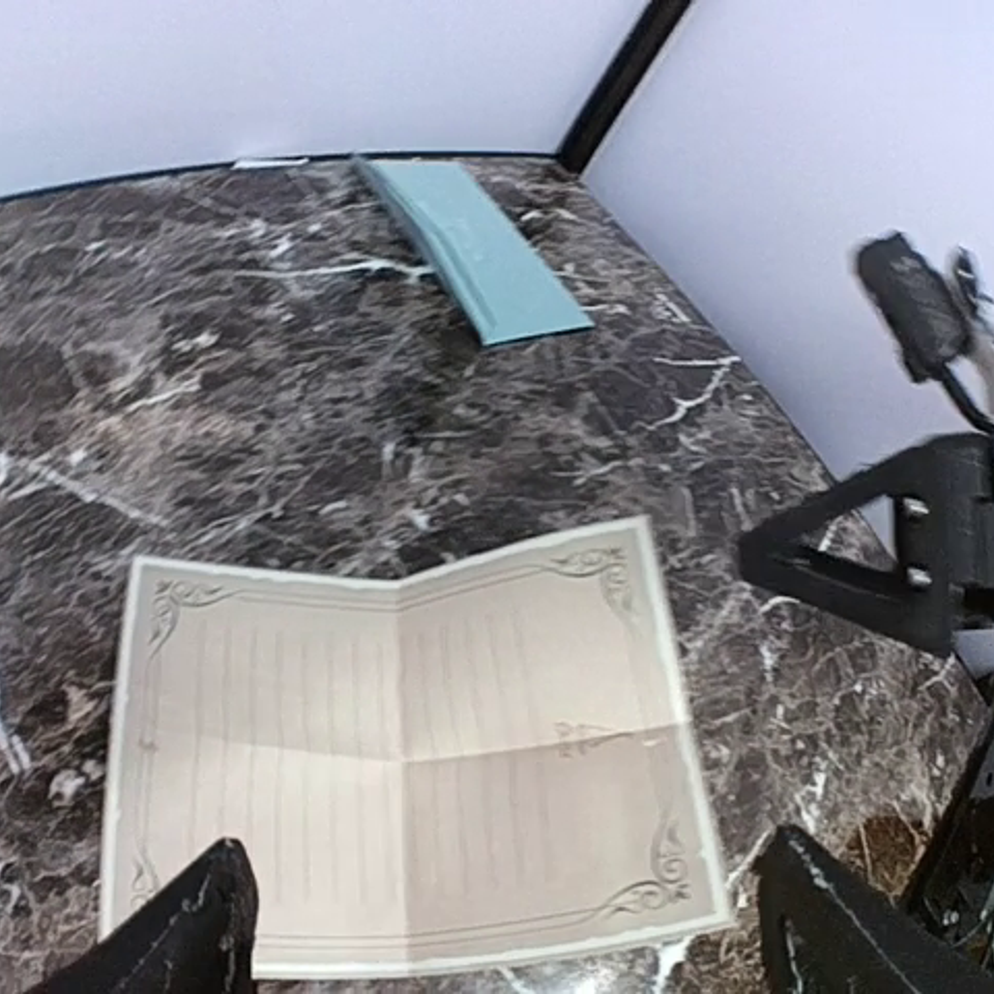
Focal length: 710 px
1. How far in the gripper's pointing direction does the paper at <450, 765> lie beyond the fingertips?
Approximately 16.3 centimeters
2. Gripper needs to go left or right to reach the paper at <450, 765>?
Left
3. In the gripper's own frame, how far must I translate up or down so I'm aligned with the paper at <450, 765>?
Down 14.1 centimeters
